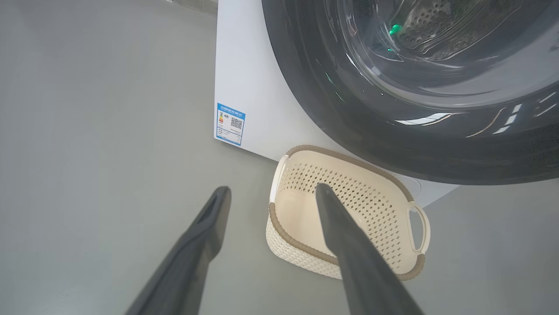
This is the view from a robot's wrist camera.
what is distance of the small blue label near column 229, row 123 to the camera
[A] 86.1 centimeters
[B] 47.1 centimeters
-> [B]
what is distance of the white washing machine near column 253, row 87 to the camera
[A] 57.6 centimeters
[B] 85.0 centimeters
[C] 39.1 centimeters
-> [C]
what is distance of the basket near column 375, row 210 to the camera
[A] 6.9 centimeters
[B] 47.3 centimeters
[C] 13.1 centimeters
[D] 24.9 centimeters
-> [B]
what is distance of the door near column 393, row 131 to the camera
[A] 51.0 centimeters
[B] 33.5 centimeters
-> [B]
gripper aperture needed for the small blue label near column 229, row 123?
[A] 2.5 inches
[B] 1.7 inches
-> [A]
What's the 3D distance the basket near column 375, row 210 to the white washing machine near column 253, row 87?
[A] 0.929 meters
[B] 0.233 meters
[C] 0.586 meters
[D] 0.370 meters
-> [D]
